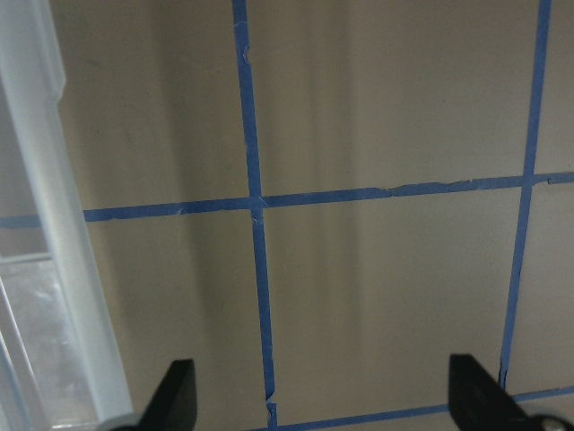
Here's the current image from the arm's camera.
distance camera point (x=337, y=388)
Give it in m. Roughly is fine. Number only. 0.41
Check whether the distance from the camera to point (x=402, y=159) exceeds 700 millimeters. no
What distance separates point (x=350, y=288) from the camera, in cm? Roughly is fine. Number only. 38
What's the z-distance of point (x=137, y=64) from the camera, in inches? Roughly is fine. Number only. 12
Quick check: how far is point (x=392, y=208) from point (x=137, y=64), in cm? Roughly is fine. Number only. 23
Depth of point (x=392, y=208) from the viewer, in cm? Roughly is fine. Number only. 36
